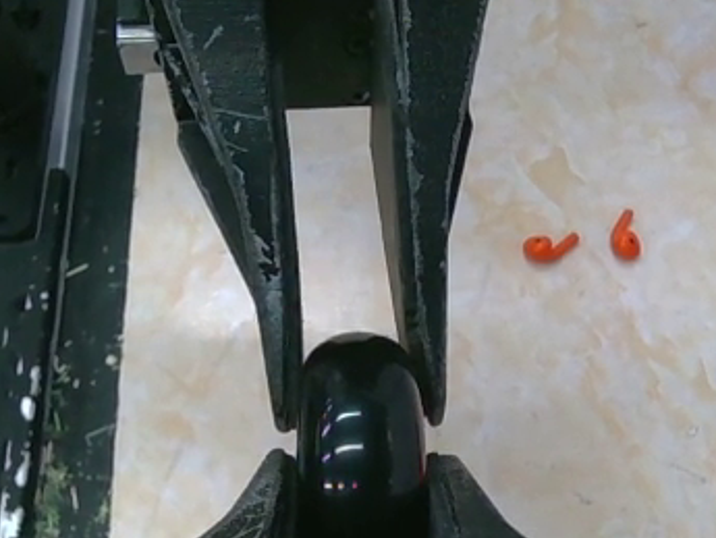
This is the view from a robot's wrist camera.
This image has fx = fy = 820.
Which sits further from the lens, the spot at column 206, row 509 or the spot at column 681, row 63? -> The spot at column 681, row 63.
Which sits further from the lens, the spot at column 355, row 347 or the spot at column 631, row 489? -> The spot at column 631, row 489.
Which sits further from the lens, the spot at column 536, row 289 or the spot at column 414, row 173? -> The spot at column 536, row 289.
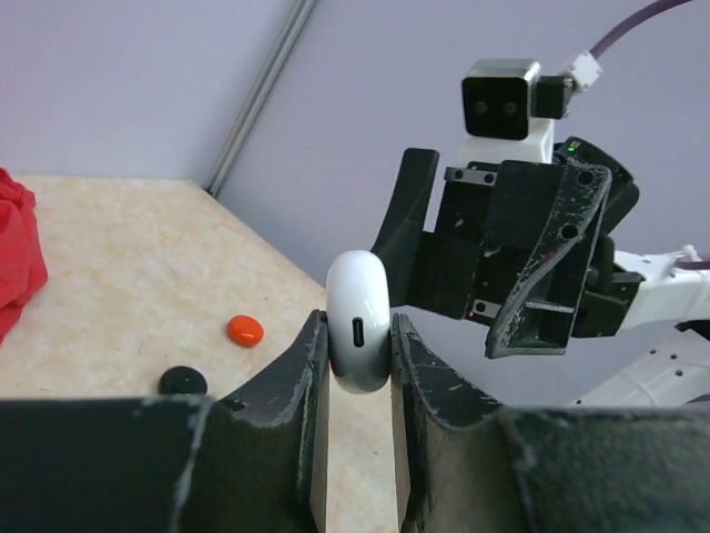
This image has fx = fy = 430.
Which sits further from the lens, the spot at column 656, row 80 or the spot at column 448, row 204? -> The spot at column 656, row 80.
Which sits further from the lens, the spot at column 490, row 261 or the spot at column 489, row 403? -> The spot at column 490, row 261.
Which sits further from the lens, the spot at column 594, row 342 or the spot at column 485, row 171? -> The spot at column 594, row 342.
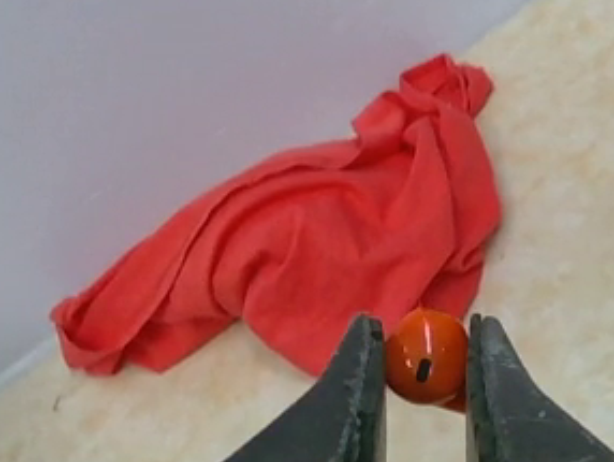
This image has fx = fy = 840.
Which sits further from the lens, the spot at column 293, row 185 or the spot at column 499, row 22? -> The spot at column 499, row 22.
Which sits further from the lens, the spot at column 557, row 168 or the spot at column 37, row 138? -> The spot at column 37, row 138.
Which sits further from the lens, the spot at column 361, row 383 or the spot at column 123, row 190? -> The spot at column 123, row 190.
